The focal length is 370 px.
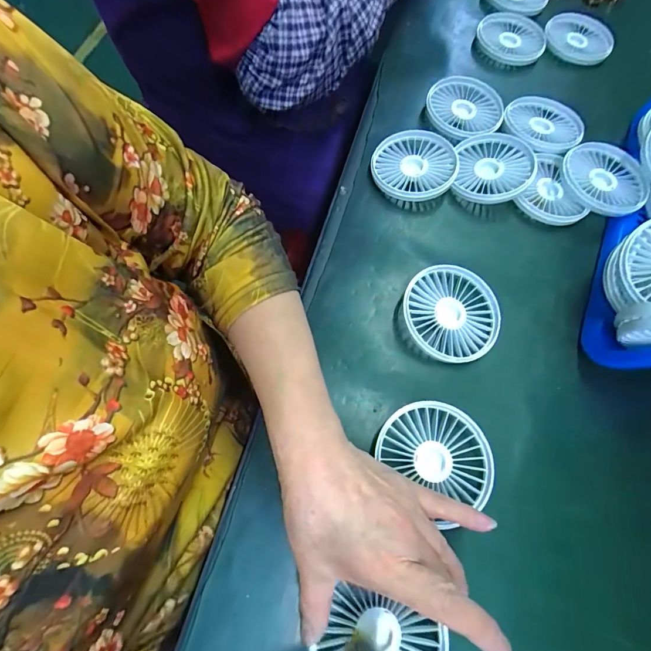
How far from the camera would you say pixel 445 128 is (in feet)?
1.37

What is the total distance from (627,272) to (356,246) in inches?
8.98

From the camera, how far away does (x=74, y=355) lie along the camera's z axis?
15.6 cm

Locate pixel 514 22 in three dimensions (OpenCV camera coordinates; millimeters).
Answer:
(262, -419, 509)

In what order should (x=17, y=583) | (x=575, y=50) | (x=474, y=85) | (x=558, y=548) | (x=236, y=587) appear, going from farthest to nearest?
(x=575, y=50) > (x=474, y=85) > (x=558, y=548) > (x=236, y=587) > (x=17, y=583)

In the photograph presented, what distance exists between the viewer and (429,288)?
1.102 feet

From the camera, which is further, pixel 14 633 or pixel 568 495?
pixel 568 495

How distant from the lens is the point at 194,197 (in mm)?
243

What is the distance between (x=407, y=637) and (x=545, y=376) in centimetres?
23.1

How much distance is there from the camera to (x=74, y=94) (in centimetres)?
17.4

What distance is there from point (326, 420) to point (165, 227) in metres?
0.16

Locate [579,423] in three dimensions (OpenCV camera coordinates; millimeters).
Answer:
(219, 84, 313)

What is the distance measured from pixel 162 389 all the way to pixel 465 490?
0.23 m

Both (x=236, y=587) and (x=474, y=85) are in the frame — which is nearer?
(x=236, y=587)

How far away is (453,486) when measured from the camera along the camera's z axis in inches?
10.80

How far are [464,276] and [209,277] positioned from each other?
0.744 ft

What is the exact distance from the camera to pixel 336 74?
42.9 centimetres

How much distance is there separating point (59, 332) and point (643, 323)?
37.1 cm

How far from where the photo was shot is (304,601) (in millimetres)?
224

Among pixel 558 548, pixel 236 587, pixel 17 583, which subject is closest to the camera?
pixel 17 583

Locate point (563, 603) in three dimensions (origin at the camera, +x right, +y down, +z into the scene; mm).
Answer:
(174, 204, 264)

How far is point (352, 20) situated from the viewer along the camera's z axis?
0.40 m

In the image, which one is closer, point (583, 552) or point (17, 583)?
point (17, 583)
